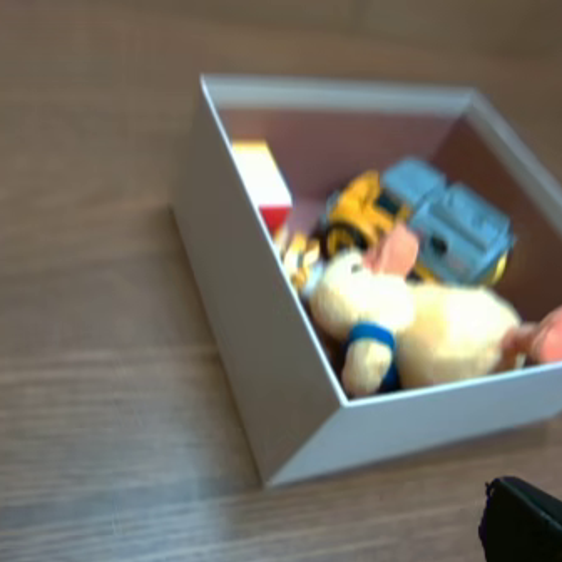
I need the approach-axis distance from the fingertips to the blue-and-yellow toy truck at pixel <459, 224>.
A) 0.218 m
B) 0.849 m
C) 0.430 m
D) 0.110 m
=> A
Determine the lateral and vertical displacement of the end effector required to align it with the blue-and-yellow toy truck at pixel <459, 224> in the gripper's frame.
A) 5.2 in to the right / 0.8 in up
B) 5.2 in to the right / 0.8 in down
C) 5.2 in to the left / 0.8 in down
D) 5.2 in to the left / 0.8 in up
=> B
